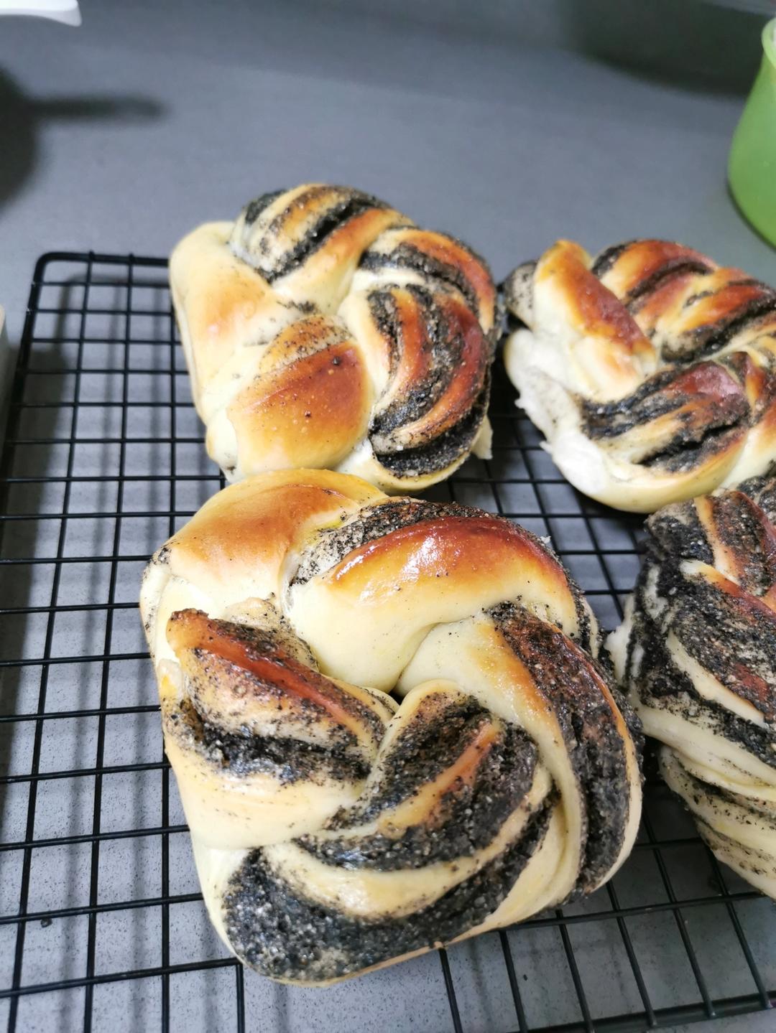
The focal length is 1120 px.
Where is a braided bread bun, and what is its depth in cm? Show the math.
Location: (360, 759)
Edges: (211, 499), (525, 917)
Size in the image = sqrt((525 - 211)^2 + (917 - 499)^2) = 523 px
Physical size ≈ 10.5 cm
Depth = focal length * physical size / size in the image = 1120 * 10.5 / 523 = 22.5 cm
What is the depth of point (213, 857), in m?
0.23
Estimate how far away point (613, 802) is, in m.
0.23
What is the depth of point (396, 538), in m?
0.24
